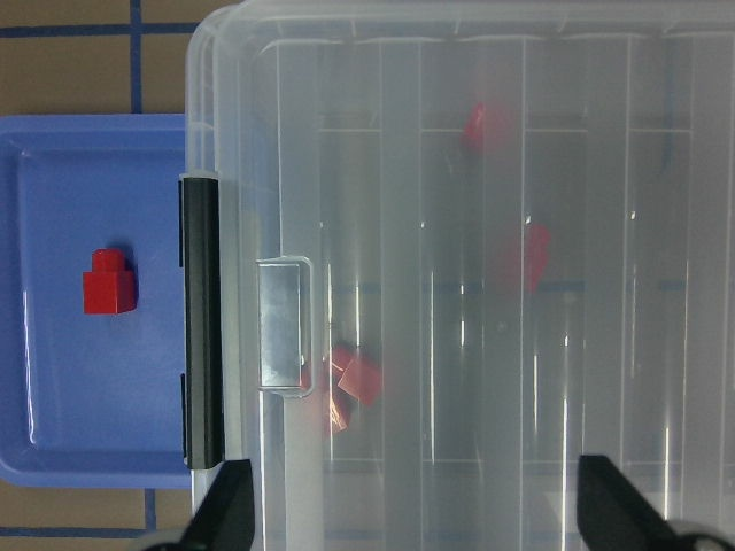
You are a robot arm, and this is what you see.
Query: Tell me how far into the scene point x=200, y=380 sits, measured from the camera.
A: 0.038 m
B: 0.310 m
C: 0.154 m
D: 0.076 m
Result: B
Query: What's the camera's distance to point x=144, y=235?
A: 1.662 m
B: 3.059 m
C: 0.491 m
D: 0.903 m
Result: C
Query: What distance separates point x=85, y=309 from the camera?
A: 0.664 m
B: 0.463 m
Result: B
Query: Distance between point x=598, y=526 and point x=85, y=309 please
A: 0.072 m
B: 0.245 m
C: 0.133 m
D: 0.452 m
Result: D
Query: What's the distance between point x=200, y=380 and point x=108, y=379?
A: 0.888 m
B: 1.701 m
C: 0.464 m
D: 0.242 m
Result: D
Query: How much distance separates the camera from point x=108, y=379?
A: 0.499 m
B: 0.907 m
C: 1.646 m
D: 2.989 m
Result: A
